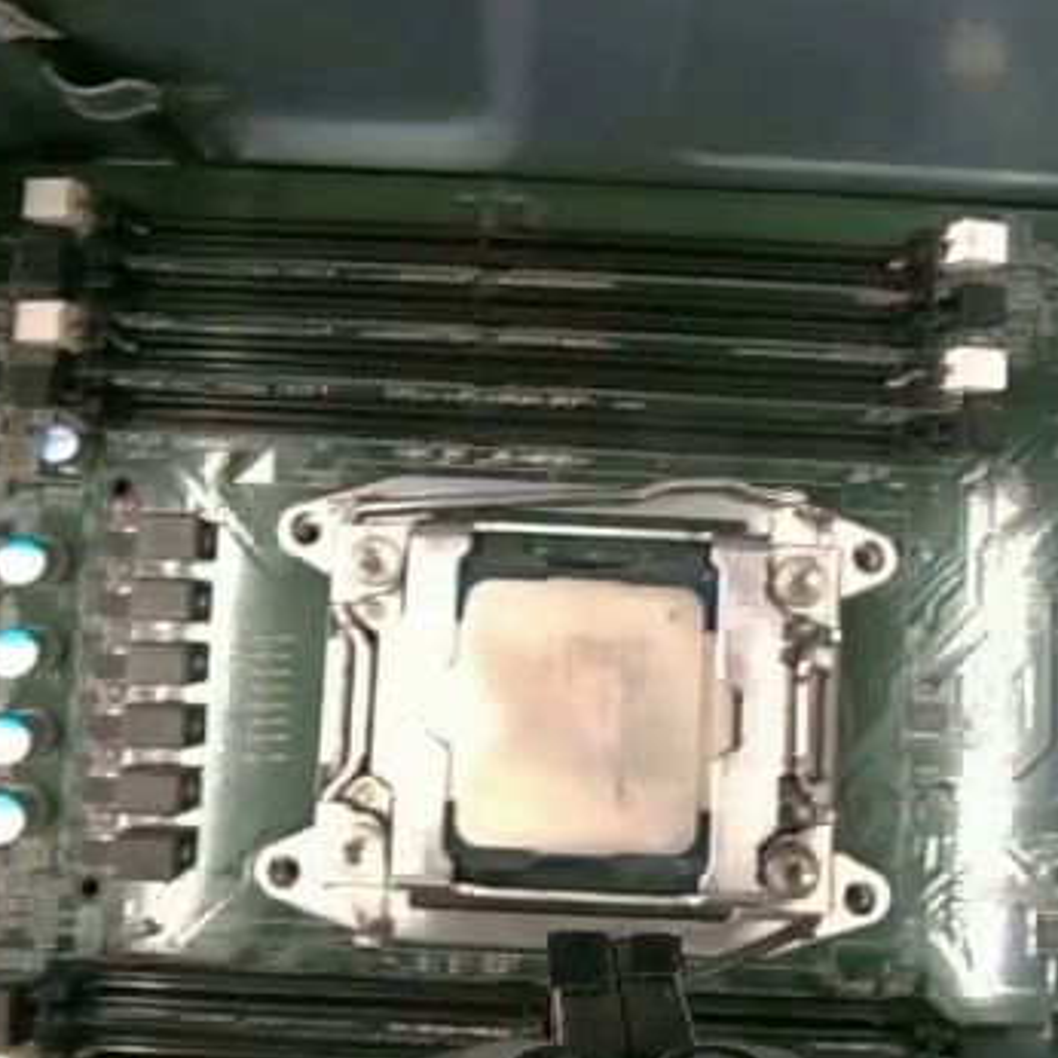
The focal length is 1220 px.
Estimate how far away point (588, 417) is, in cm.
20.4
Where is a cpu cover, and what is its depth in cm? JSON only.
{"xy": [821, 695], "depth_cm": 19.5}
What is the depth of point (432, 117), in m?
0.199
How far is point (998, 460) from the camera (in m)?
0.205
